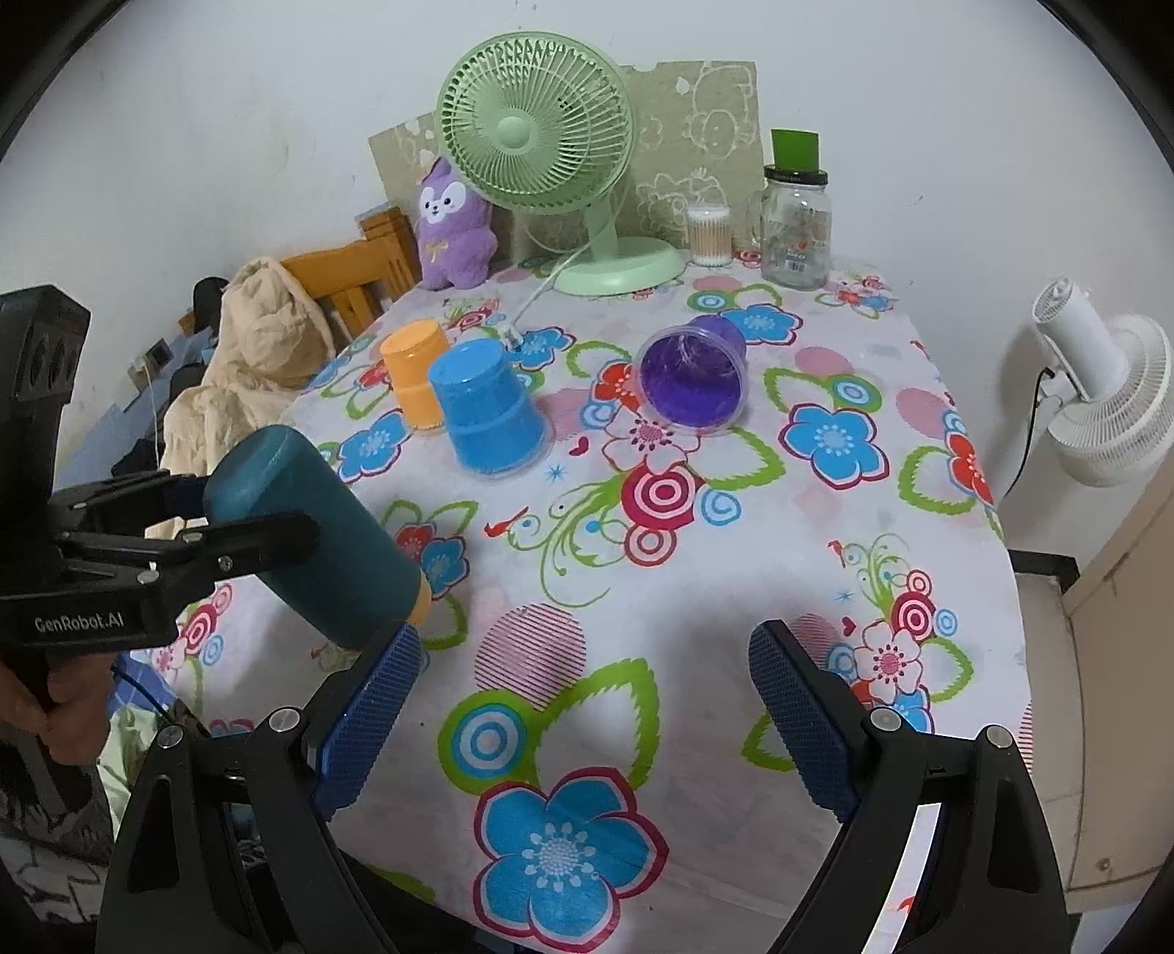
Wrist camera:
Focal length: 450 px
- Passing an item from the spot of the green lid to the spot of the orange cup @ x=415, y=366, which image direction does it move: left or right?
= left
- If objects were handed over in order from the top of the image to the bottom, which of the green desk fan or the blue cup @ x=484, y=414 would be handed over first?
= the green desk fan
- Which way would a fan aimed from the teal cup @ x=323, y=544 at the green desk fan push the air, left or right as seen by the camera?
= right
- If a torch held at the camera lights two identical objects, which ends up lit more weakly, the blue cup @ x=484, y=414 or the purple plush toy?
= the purple plush toy
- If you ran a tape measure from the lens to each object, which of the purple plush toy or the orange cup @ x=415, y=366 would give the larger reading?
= the purple plush toy
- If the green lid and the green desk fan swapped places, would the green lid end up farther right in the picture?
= no
